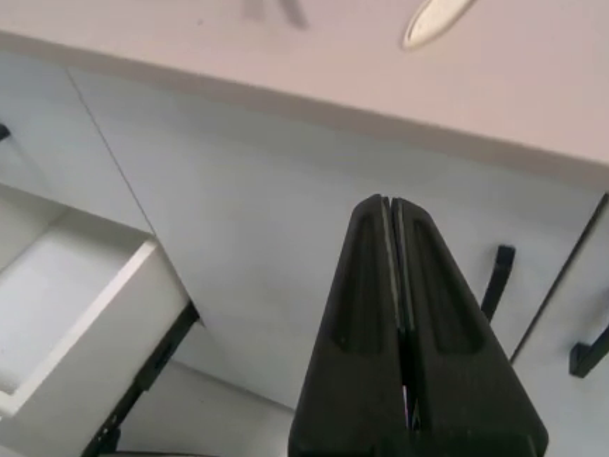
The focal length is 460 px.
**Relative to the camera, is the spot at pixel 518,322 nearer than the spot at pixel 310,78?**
no

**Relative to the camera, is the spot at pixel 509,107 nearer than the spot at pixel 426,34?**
yes

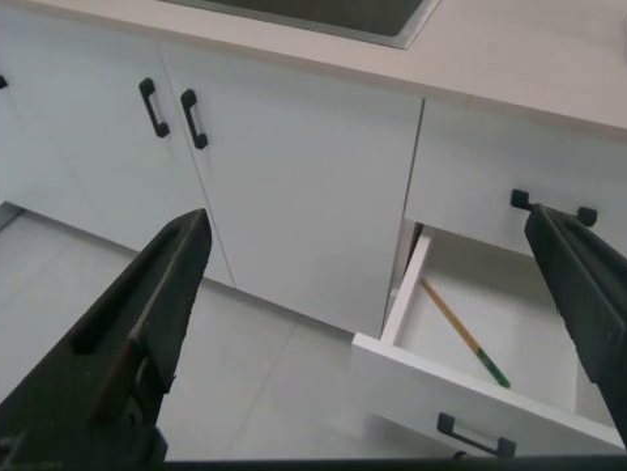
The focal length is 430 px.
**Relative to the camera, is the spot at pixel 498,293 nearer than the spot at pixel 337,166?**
no

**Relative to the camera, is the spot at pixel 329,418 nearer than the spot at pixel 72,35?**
no

